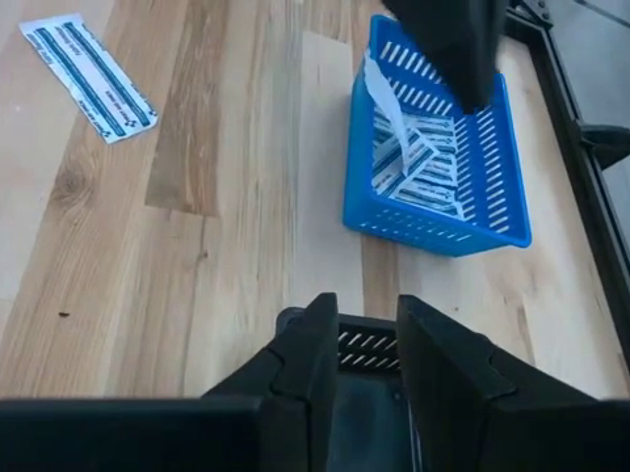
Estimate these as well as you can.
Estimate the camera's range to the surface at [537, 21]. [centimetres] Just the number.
47.1

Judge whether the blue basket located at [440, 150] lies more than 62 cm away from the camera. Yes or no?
no

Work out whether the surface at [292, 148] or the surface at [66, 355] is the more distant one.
surface at [292, 148]

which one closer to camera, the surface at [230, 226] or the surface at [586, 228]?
surface at [230, 226]

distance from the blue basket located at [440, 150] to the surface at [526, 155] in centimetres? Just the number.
11.3

